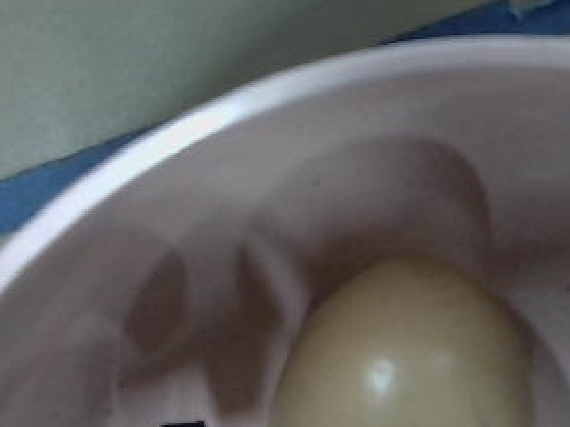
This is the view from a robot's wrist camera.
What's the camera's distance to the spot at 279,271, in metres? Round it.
Looks like 0.16 metres.
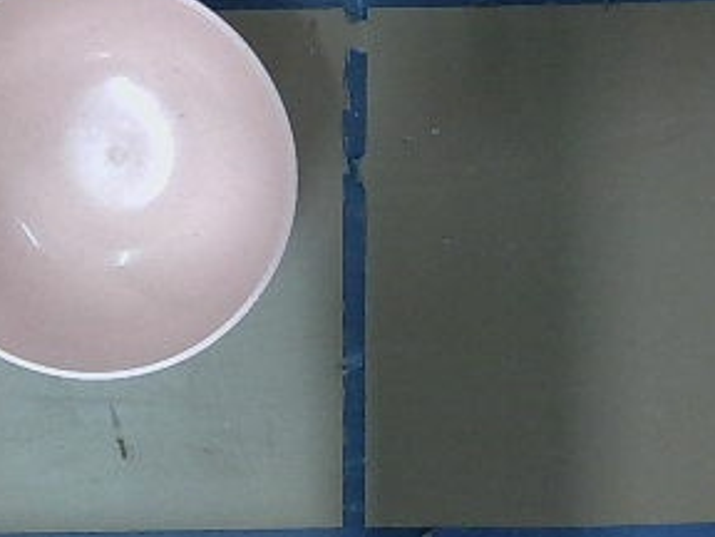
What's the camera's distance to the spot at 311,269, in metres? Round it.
Looks like 0.49 metres.
